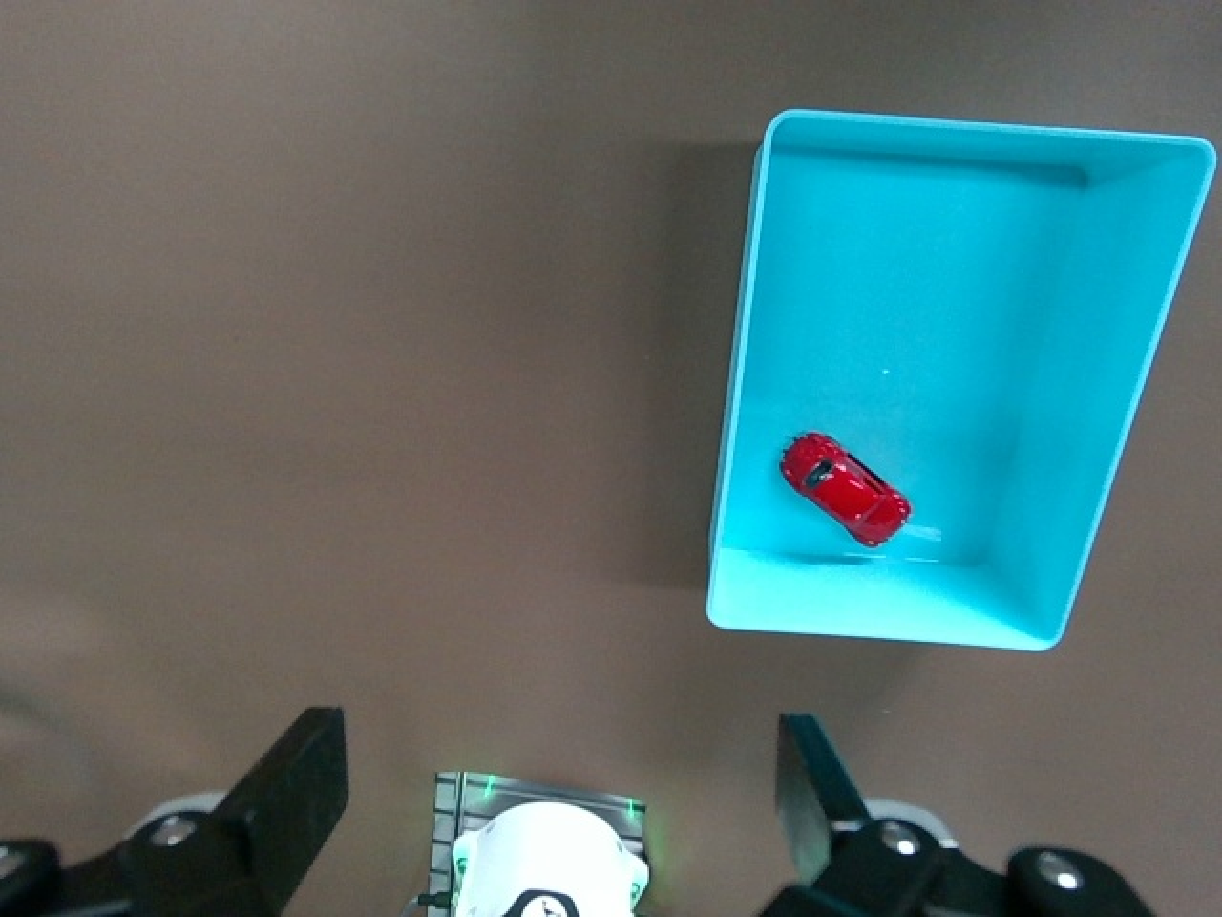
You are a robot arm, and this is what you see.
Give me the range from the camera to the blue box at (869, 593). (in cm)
about 53.1 cm
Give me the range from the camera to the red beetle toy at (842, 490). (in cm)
about 52.2 cm
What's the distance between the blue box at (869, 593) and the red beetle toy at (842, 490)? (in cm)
about 7.8 cm
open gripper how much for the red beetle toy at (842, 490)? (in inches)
about 1.6 in
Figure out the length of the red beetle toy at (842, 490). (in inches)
about 3.9 in
